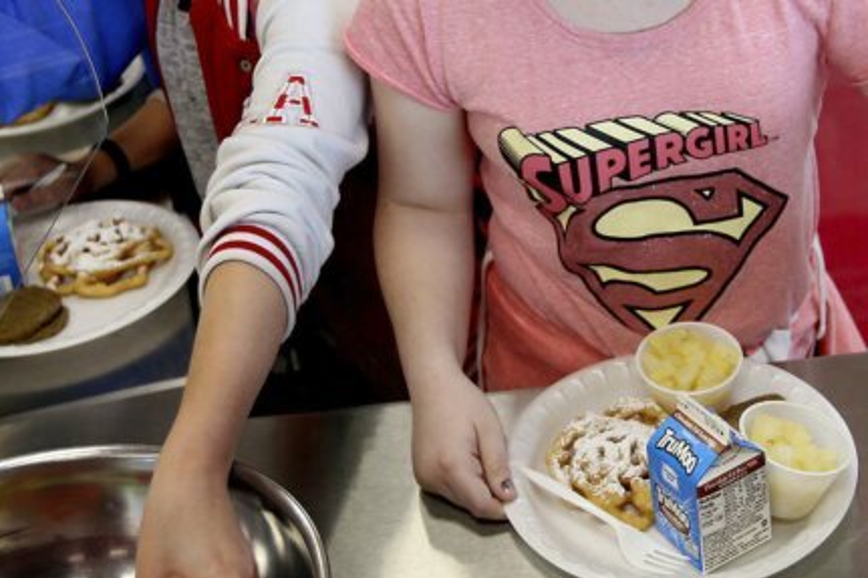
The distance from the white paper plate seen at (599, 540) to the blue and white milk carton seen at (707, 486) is 12 centimeters.
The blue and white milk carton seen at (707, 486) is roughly 7 centimeters across.
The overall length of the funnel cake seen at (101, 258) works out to 13 centimeters.
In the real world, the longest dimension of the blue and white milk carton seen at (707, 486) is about 10 centimeters.
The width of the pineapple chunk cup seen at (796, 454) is 7 centimeters.
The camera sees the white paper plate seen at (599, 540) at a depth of 118 centimeters.
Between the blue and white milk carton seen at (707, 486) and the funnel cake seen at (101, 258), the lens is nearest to the blue and white milk carton.
